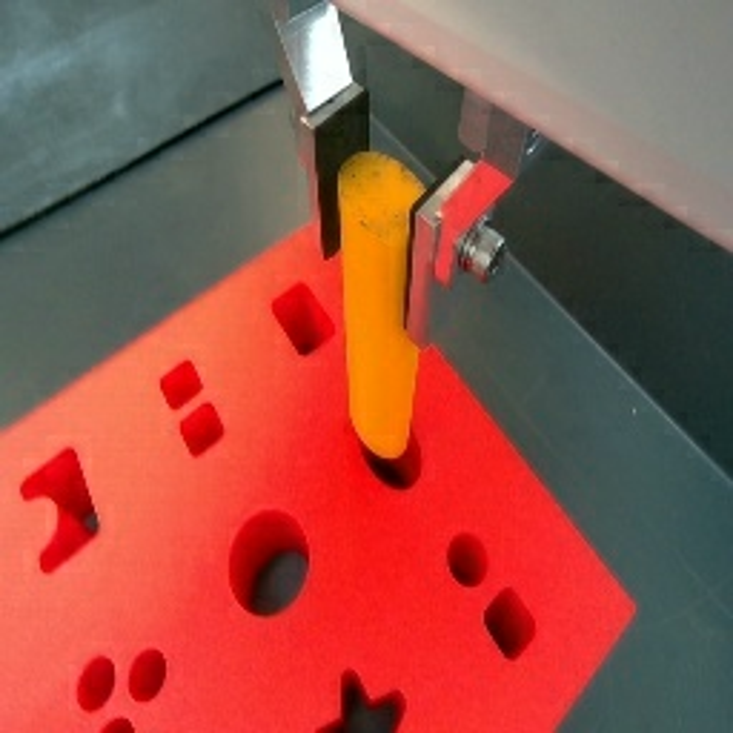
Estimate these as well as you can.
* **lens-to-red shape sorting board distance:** 200 millimeters
